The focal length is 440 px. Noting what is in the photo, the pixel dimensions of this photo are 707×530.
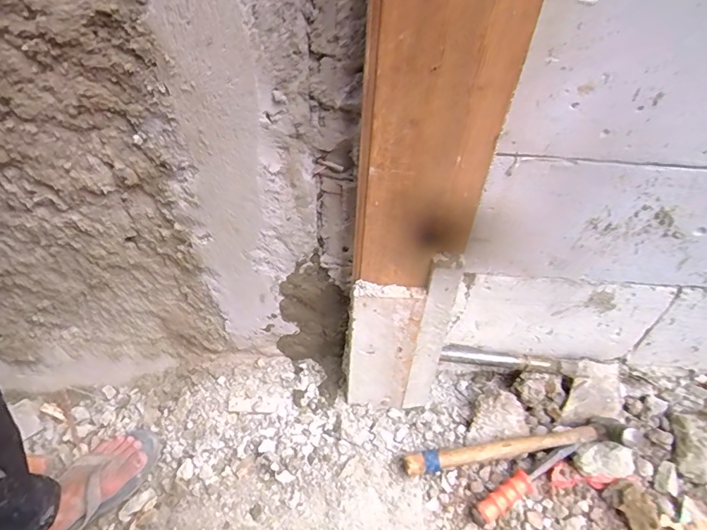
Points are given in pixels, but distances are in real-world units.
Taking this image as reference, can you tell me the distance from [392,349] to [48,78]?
1.718ft

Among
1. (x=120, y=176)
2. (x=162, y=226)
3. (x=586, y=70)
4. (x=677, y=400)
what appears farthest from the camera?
(x=677, y=400)

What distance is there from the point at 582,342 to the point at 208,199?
63.1cm

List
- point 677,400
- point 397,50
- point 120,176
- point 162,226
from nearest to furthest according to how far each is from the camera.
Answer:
point 397,50
point 120,176
point 162,226
point 677,400

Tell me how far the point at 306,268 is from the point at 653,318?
54.6 centimetres

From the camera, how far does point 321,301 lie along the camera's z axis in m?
0.685

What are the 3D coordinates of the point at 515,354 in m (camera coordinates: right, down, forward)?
(0.278, 0.153, 0.758)

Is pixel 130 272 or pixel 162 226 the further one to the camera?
pixel 130 272

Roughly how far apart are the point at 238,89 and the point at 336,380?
0.494 m

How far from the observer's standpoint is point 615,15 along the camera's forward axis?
0.382m

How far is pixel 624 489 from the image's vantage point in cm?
62.9

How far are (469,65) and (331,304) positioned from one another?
418mm

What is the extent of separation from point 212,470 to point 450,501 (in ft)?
1.224

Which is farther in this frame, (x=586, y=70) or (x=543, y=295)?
(x=543, y=295)

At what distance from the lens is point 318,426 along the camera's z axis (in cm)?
72.7

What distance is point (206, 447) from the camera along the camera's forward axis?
28.58 inches

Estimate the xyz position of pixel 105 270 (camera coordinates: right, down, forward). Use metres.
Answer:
(-0.378, 0.008, 0.673)

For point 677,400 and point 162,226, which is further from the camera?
point 677,400

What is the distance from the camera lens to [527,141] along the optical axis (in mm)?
491

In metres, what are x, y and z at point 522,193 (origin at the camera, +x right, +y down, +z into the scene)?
(0.209, -0.088, 0.546)

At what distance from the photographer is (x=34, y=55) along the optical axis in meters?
0.457

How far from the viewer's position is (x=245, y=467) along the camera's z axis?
2.285ft

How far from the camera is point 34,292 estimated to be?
0.718 m
